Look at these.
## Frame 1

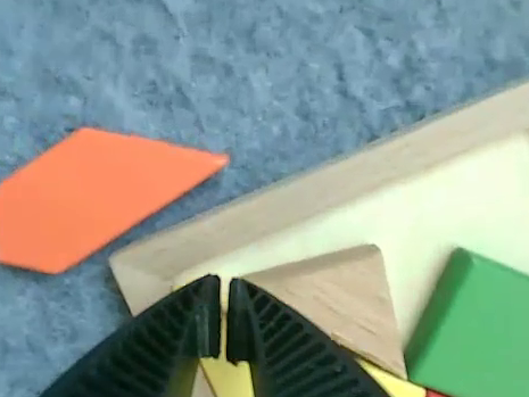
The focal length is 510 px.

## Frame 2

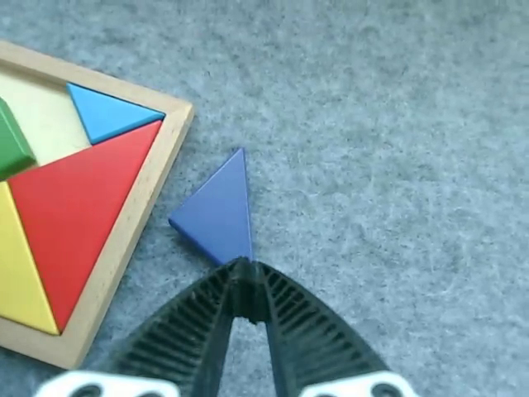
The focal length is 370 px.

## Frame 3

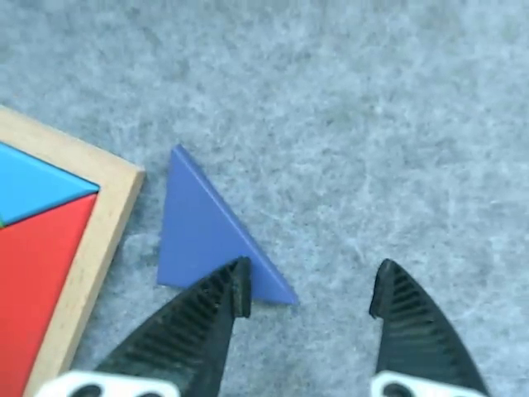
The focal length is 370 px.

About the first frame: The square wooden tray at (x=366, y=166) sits 12.2 centimeters from the camera.
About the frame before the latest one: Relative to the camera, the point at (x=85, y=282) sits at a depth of 14.7 centimeters.
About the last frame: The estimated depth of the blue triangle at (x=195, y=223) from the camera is 12.6 centimeters.
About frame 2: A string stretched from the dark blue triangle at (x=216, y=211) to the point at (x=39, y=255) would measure 7.1 centimeters.
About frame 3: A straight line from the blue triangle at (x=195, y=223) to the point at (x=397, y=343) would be 7.2 centimeters long.
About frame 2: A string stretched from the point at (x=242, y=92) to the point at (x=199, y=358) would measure 13.8 centimeters.
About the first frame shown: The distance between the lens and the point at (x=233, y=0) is 12.0 centimeters.
